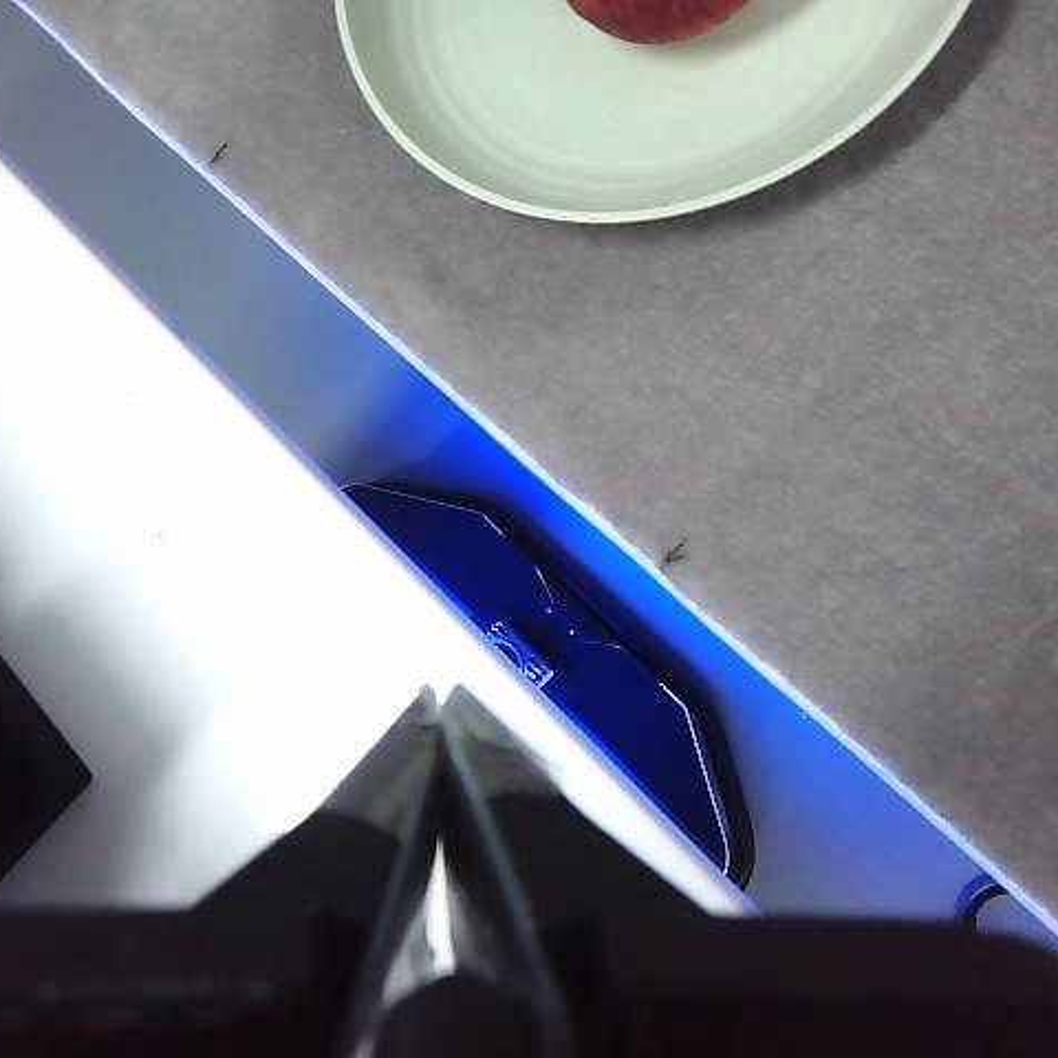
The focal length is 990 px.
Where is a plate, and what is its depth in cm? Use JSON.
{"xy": [554, 120], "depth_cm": 32.4}
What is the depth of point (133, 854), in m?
0.344
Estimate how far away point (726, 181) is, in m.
0.294
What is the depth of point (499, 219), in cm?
32.9
